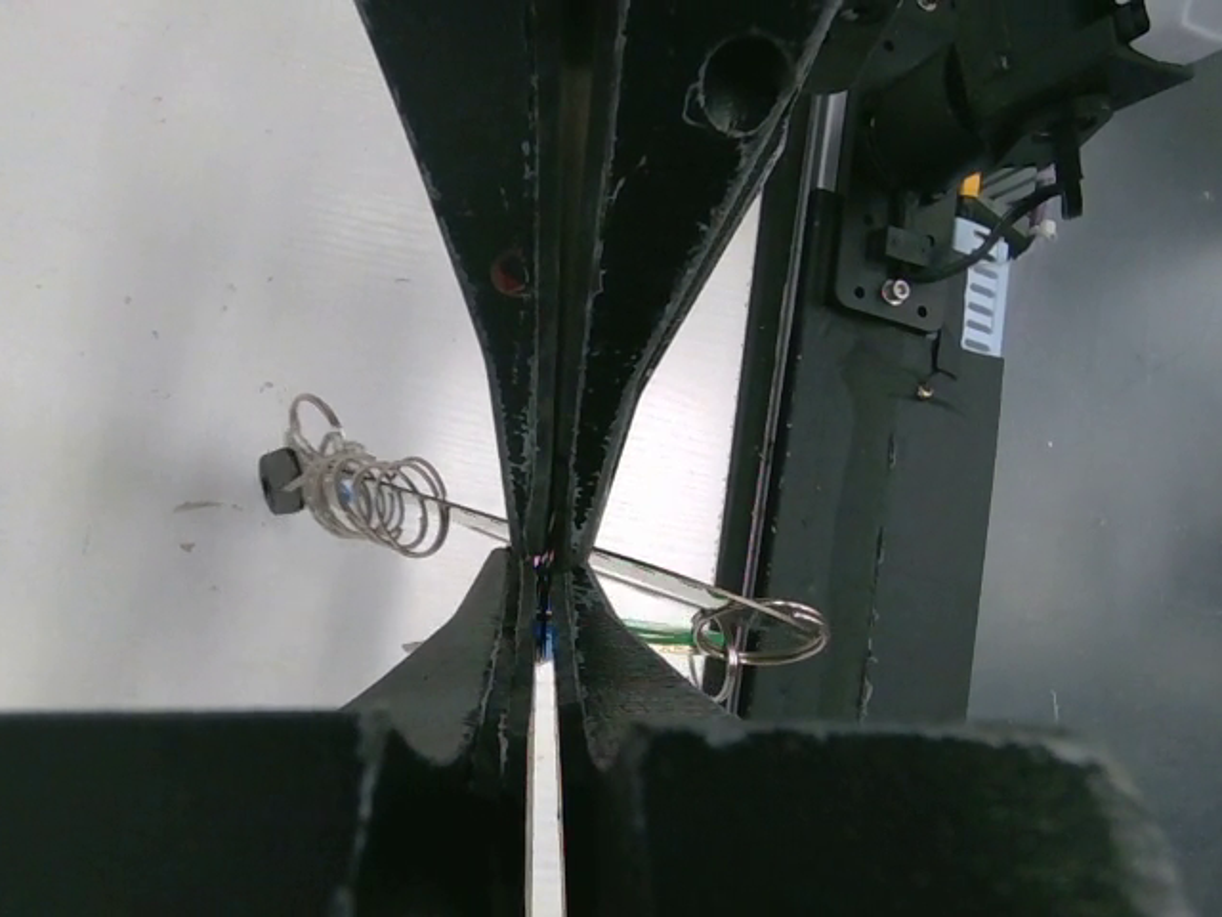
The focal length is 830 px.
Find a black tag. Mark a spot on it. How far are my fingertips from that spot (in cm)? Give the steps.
Where the fingertips would meet: at (546, 568), depth ≈ 14.9 cm
Black tag: at (283, 482), depth ≈ 33.9 cm
Ahead = object depth - fingertip depth = 33.9 - 14.9 = 19.0 cm
Right of the fingertips ≈ -10.9 cm
Down from the fingertips ≈ -1.1 cm
Straight-line distance = √(ahead² + right² + down²) = √(19.0² + (-10.9)² + (-1.1)²) = 21.9 cm
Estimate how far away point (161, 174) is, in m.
0.337
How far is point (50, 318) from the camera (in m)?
0.321
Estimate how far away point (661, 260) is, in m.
0.090
